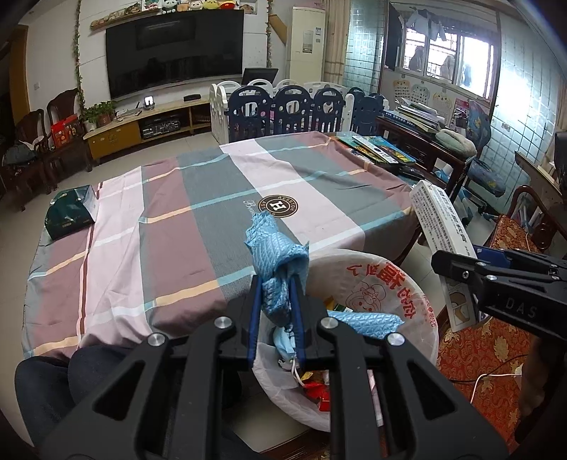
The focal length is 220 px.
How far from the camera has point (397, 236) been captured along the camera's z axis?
48.2 centimetres

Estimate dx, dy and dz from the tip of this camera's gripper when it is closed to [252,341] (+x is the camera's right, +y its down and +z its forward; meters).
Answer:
(-0.008, 0.006, -0.061)

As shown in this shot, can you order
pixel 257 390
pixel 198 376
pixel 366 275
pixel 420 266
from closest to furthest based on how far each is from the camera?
pixel 198 376
pixel 366 275
pixel 257 390
pixel 420 266

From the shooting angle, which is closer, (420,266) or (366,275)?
(366,275)

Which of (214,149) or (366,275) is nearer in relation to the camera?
(366,275)

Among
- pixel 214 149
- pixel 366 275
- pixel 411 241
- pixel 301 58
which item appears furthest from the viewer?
pixel 301 58

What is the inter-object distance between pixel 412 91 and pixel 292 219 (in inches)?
149.00

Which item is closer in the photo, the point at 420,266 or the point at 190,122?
the point at 420,266

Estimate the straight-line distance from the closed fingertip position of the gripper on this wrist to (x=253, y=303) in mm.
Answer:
42

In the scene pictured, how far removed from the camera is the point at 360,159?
0.620 m

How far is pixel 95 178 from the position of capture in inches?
61.37

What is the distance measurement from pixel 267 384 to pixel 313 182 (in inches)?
18.08

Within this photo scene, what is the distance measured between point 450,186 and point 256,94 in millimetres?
1430

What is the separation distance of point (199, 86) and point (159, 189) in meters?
2.410

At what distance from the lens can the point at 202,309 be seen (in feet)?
0.913

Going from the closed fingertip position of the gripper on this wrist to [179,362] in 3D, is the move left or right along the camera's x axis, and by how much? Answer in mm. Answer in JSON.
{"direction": "left", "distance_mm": 32}

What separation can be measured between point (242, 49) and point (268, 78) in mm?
555

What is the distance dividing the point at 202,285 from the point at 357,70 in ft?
10.393

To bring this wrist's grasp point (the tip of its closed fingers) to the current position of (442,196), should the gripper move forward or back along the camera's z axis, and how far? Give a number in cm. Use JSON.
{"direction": "forward", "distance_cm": 2.8}

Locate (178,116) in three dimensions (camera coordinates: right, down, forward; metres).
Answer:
(-1.041, -1.204, 1.986)

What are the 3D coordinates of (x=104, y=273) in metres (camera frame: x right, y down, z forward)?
(-0.307, 0.084, 0.299)

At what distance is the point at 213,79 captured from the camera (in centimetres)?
217.2

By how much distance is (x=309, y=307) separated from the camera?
0.284ft

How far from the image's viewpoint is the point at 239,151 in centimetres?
66.8

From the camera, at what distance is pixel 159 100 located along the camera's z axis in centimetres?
201.4

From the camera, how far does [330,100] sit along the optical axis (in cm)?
169.9

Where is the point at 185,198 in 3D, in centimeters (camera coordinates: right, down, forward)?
(-20.4, -6.6, 47.0)
